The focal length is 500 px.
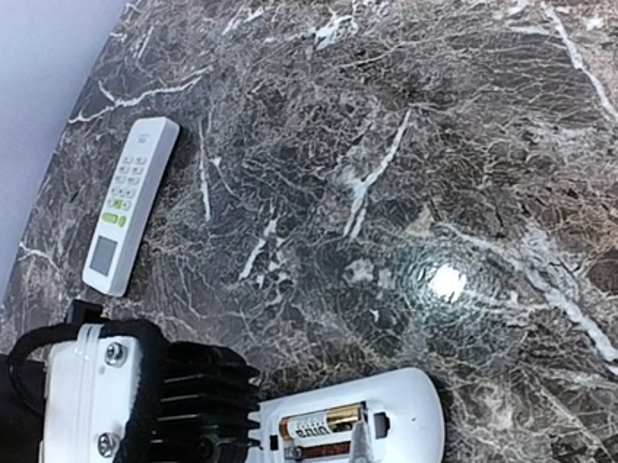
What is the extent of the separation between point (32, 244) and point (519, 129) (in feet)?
1.728

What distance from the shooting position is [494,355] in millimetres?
179

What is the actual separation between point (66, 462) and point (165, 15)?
455 mm

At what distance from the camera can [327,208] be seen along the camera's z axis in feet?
0.834

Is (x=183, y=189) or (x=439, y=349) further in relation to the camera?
(x=183, y=189)

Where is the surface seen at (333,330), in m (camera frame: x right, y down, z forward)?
(0.011, 0.046, 0.230)

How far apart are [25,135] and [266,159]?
1.383 feet

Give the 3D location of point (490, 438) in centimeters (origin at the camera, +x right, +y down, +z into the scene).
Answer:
(6.8, 7.8, 16.9)

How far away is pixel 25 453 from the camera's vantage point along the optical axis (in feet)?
0.505

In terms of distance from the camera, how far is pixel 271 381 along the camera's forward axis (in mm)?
244

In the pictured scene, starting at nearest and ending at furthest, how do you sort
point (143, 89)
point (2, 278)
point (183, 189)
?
point (183, 189), point (143, 89), point (2, 278)

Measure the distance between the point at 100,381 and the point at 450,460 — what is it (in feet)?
0.436

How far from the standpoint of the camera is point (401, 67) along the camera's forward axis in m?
0.252

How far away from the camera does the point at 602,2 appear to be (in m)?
0.189

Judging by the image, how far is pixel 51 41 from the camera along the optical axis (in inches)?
21.24

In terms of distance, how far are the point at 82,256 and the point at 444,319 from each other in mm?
345

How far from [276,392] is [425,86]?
16.9 centimetres

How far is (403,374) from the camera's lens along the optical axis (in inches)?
7.32

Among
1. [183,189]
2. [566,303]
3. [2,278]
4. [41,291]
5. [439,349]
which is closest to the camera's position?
[566,303]

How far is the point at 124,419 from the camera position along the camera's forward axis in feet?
0.391

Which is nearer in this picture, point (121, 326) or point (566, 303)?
point (121, 326)

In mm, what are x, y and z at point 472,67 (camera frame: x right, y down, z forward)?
(77, -80, 224)

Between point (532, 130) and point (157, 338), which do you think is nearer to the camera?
point (157, 338)
